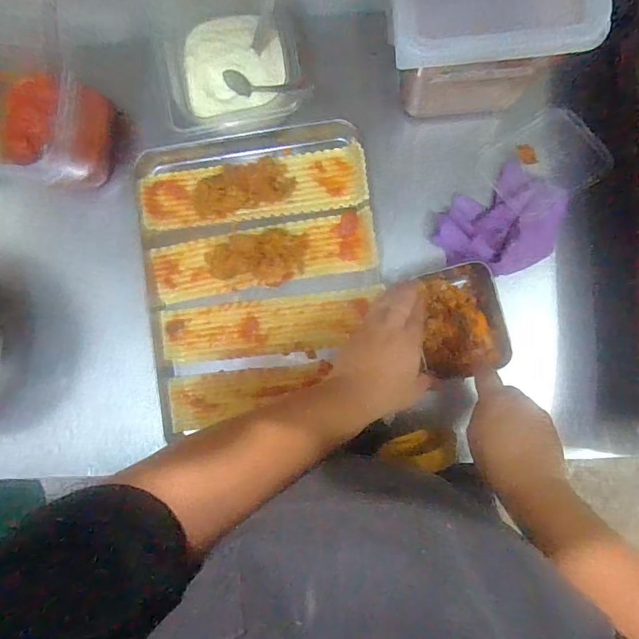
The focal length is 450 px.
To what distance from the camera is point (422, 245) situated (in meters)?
0.588

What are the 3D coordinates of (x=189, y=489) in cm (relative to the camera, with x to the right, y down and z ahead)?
(-9.0, 11.8, 31.3)

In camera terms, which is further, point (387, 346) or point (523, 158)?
point (523, 158)

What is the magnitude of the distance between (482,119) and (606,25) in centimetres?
20.0

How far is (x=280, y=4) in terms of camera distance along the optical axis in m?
0.506

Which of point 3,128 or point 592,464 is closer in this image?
point 3,128

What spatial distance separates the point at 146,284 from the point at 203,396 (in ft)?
0.552

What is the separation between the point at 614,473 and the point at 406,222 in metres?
1.107

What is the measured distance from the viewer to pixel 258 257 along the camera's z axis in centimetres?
59.3

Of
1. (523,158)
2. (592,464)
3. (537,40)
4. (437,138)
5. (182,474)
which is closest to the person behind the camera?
(182,474)

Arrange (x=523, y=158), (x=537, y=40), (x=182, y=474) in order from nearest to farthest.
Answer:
(x=182, y=474), (x=537, y=40), (x=523, y=158)

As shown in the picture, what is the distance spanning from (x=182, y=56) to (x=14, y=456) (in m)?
0.594

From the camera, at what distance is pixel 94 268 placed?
25.41 inches

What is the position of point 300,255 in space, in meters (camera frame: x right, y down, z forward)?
(-0.026, -0.085, 0.603)

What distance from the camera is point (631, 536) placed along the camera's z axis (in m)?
1.273

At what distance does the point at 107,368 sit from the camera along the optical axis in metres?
0.642

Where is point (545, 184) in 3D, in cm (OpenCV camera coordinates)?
(27.8, -16.6, 55.4)

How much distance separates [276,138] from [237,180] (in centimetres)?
9.3

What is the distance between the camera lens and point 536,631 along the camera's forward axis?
228 millimetres

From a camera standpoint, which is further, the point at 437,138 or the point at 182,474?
the point at 437,138

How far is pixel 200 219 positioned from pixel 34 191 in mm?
231

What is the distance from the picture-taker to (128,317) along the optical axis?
2.094 feet

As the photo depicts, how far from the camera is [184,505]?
30.6 centimetres
